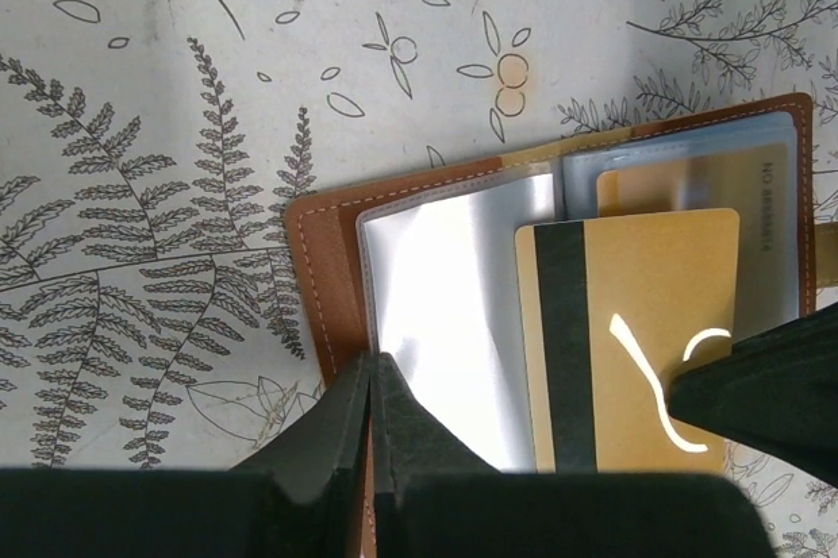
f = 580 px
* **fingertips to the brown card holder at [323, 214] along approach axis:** 25 millimeters
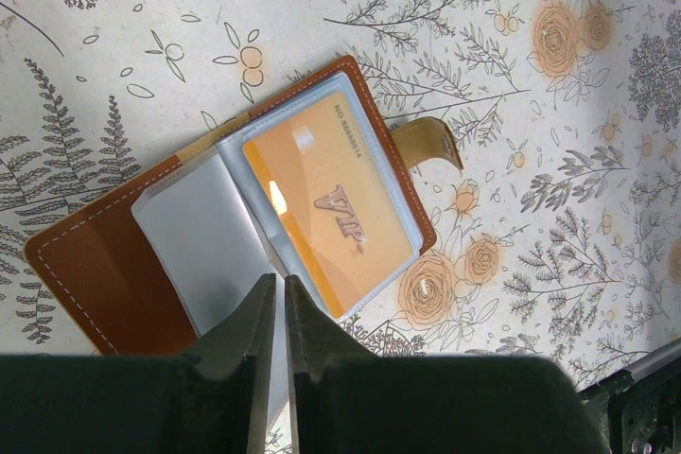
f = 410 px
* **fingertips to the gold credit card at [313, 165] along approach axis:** 49 millimeters
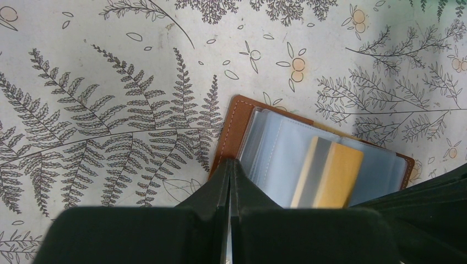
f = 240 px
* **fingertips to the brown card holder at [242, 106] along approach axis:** 30 millimeters
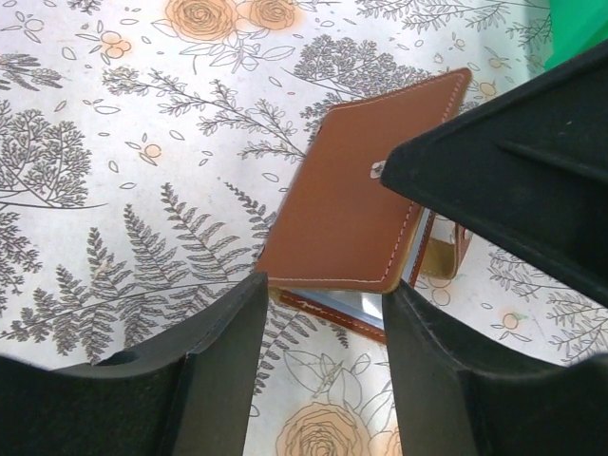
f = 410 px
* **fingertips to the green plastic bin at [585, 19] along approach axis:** 176 millimeters
